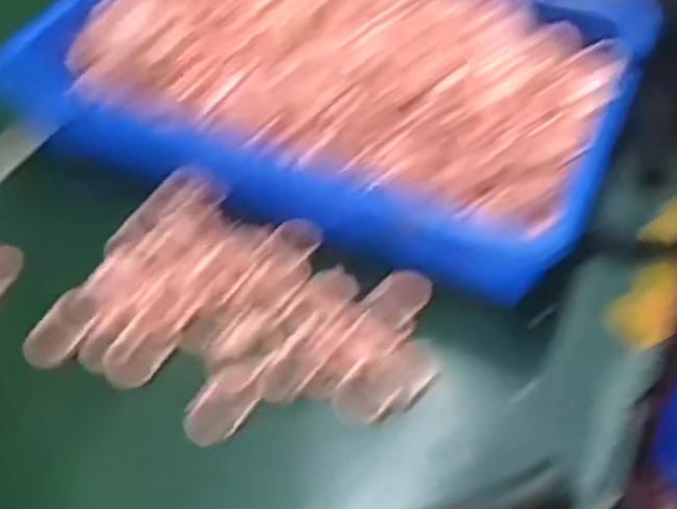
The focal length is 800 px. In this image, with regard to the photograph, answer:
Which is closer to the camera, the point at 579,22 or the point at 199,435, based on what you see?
the point at 199,435

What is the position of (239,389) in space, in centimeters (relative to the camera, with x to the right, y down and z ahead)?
(-5.2, 7.0, 42.1)

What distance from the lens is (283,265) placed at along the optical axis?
0.470m

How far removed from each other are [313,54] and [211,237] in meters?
0.125

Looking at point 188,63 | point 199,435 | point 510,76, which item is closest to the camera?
point 199,435

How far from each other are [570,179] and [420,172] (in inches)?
3.37

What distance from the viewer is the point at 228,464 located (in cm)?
59.2

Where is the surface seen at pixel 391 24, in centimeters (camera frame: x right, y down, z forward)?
(3.2, -13.8, 47.9)

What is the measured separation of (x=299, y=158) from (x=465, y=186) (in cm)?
10.0

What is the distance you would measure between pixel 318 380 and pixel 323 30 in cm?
21.1

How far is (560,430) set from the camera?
0.392 meters

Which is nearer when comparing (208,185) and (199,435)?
(199,435)

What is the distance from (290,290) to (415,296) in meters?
0.071

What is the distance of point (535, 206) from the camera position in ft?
1.466

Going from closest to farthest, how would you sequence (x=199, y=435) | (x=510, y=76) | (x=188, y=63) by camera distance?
(x=199, y=435), (x=510, y=76), (x=188, y=63)

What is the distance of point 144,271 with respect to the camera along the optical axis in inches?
18.10

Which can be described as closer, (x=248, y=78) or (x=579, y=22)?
(x=248, y=78)

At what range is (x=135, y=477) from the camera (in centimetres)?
56.3

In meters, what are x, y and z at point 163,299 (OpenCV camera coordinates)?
(-0.097, 0.025, 0.452)

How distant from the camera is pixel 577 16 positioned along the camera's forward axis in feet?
1.789

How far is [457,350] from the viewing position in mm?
464

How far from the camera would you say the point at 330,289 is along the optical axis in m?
0.455
